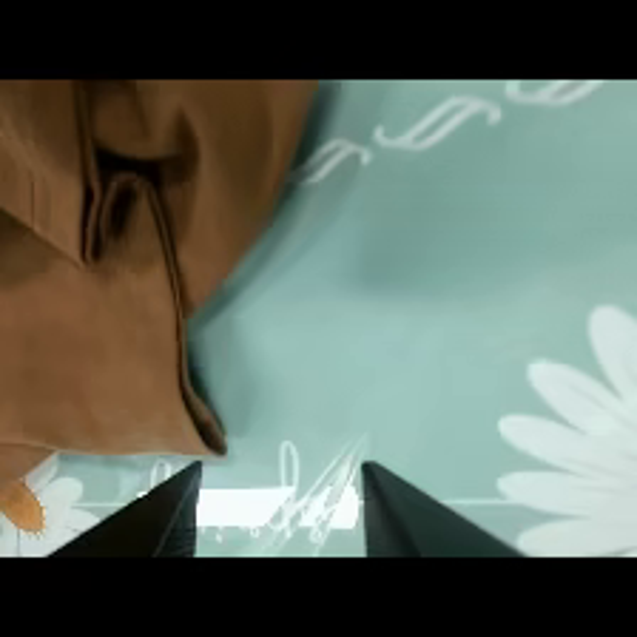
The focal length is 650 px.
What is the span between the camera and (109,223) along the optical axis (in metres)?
0.247

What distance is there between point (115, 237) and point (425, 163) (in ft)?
0.399

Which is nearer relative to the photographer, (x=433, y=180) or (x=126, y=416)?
(x=433, y=180)

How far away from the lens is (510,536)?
226 millimetres

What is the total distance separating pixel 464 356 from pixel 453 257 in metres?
0.033

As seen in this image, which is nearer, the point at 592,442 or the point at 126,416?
the point at 592,442

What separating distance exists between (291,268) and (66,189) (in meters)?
0.087

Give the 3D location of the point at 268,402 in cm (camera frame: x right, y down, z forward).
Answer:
(-0.3, 1.9, 25.4)

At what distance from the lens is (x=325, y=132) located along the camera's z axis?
7.81 inches

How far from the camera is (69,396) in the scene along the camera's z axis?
0.977ft

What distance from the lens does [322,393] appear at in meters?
0.240

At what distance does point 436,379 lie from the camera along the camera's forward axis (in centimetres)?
21.5

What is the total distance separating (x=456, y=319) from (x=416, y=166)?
49 millimetres

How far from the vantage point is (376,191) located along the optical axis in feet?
0.651

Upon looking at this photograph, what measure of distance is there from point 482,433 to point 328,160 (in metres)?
0.101

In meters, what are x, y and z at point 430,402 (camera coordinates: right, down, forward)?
(0.052, 0.016, 0.220)

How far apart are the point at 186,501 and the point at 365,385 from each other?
3.36 inches

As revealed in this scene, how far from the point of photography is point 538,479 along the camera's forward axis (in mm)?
212

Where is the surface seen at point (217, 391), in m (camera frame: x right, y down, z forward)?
(-0.024, 0.015, 0.264)

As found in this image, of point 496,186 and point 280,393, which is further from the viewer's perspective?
point 280,393

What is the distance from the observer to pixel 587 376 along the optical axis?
0.191 meters
